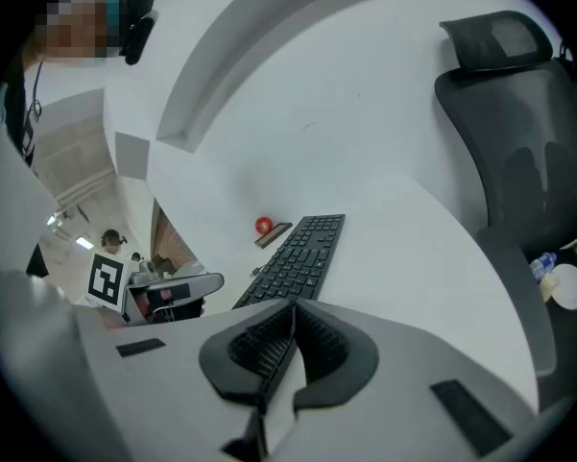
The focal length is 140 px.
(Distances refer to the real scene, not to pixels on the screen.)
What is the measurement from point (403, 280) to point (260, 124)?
628mm

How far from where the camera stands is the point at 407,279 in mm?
157

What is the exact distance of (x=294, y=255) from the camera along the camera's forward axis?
30.2 cm

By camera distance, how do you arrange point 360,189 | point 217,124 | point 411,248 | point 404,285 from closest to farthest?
point 404,285, point 411,248, point 360,189, point 217,124

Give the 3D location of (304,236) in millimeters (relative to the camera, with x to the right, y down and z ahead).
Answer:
(40, 14, 352)

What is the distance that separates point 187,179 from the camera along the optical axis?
26.58 inches

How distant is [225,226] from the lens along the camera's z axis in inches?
31.43

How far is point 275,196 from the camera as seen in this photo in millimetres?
626

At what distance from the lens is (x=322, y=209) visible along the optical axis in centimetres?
56.4

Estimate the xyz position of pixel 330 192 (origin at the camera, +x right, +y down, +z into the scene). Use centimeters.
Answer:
(15.6, -14.2, 51.3)

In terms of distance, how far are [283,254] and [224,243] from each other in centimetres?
58.1

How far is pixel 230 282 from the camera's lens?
19.35 inches

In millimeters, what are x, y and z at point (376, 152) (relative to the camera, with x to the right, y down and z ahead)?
(275, -245, 374)

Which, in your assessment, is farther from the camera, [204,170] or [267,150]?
[204,170]

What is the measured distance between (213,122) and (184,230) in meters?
0.68

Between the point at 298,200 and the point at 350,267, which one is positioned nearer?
the point at 350,267

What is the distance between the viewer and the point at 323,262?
25.4cm

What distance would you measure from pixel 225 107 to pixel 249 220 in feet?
1.84

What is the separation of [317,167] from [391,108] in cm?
30.6

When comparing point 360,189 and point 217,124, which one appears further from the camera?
point 217,124

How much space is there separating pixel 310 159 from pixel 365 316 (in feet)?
1.67

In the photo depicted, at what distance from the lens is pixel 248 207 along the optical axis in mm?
732

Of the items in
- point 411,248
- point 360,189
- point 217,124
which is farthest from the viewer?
point 217,124
